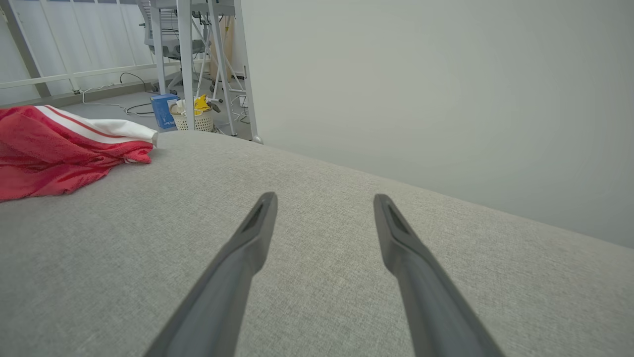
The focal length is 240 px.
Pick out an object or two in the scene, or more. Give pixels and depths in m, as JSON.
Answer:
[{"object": "pale wall", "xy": [446, 99], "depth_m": 0.447}, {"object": "garment", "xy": [64, 148], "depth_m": 0.282}]

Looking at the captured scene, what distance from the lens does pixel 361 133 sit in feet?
1.896

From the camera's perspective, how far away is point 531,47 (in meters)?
0.349

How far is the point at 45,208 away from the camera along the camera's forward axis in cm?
26.9

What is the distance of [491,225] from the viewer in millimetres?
256

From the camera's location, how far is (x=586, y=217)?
396 millimetres

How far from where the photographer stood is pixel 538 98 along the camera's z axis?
1.216 ft

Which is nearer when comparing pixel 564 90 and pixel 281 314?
pixel 281 314

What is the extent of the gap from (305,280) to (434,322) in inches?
5.41

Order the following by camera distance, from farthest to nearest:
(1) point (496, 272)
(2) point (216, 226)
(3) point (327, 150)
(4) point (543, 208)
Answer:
(3) point (327, 150) > (4) point (543, 208) > (2) point (216, 226) > (1) point (496, 272)

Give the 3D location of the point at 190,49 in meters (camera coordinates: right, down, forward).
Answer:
(-0.544, -0.553, 1.033)

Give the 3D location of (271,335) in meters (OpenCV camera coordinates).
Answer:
(-0.028, 0.099, 0.150)

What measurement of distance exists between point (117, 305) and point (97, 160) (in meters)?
0.255

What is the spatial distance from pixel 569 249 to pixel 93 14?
3.365m

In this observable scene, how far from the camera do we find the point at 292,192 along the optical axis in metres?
0.291

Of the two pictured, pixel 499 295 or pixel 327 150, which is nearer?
pixel 499 295

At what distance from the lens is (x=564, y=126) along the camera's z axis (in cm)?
36.6

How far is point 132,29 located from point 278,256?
10.884 feet
